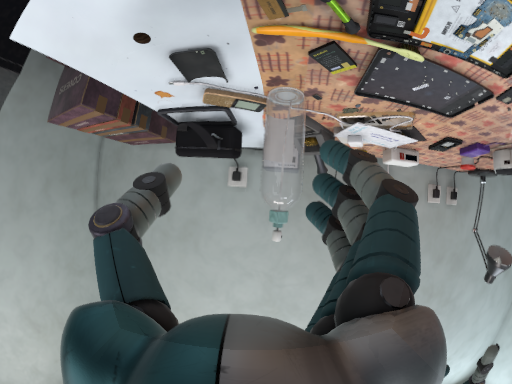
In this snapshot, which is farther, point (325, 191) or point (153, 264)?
point (153, 264)

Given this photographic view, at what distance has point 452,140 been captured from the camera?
31.6 cm

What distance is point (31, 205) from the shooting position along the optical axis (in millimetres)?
572

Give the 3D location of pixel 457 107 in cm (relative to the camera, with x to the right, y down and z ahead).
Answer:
(33.9, -14.2, 19.5)

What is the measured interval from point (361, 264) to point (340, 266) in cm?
10.3

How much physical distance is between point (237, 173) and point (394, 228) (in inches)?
30.26

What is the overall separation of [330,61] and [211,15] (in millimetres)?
146

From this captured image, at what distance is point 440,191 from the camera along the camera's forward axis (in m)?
0.662

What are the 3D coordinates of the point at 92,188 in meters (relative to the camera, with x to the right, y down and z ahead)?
(-1.071, -0.023, 1.017)

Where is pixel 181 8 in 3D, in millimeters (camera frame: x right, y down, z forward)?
(-71, -175, 126)

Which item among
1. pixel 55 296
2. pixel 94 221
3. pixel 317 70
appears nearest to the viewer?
pixel 94 221

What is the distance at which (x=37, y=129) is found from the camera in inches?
22.10

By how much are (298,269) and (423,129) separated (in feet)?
2.294

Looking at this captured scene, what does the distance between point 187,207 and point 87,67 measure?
2.516 feet

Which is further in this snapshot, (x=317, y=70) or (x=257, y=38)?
(x=317, y=70)

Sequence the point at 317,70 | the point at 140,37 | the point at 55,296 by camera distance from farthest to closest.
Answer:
the point at 55,296 → the point at 317,70 → the point at 140,37

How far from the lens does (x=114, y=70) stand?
217 mm

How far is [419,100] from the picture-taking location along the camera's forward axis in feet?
0.744

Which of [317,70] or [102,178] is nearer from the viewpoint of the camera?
[317,70]

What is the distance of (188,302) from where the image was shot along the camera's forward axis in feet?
2.994

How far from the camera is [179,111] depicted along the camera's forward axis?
396 mm

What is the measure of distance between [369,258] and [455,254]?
1.179m

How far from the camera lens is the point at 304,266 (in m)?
0.801
